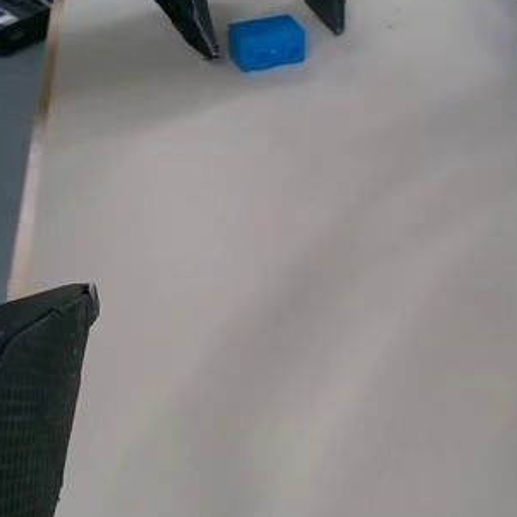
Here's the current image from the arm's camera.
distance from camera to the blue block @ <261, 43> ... 29.6 cm
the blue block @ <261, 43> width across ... 2.1 cm
